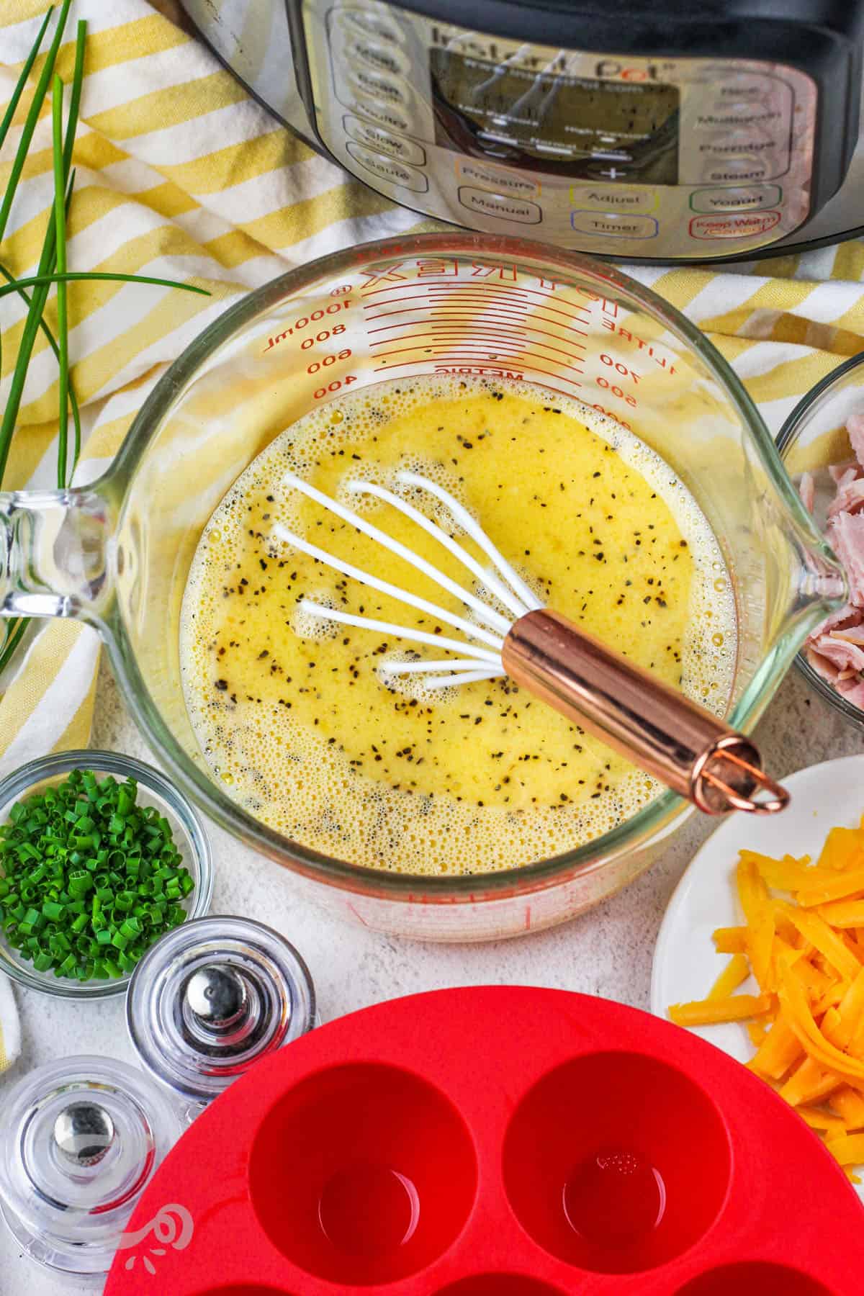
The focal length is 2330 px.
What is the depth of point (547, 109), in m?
0.540
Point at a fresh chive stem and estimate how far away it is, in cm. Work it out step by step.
Pixel: (60, 280)
Opposite edges: (56, 74), (64, 482)
Apparent size = √((64 − 56)² + (482 − 74)²) = 408 px
Actual size ≈ 11.2 cm
Depth = focal length × actual size ÷ apparent size = 2330 × 11.2 ÷ 408 = 64.0 cm
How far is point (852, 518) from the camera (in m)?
0.620
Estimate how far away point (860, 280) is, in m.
0.657
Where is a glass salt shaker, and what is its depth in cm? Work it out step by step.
Pixel: (217, 1004)
Opposite edges: (144, 1064), (291, 945)
Apparent size = √((291 − 144)² + (1064 − 945)²) = 189 px
Actual size ≈ 4.9 cm
Depth = focal length × actual size ÷ apparent size = 2330 × 4.9 ÷ 189 = 60.4 cm
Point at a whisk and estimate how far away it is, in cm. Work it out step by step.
Pixel: (539, 654)
Opposite edges: (283, 482), (780, 809)
Apparent size = √((780 − 283)² + (809 − 482)²) = 595 px
Actual size ≈ 12.6 cm
Depth = focal length × actual size ÷ apparent size = 2330 × 12.6 ÷ 595 = 49.3 cm
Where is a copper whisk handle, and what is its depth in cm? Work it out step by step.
Pixel: (639, 717)
Opposite edges: (509, 631), (781, 808)
Apparent size = √((781 − 509)² + (808 − 631)²) = 325 px
Actual size ≈ 6.6 cm
Depth = focal length × actual size ÷ apparent size = 2330 × 6.6 ÷ 325 = 47.3 cm
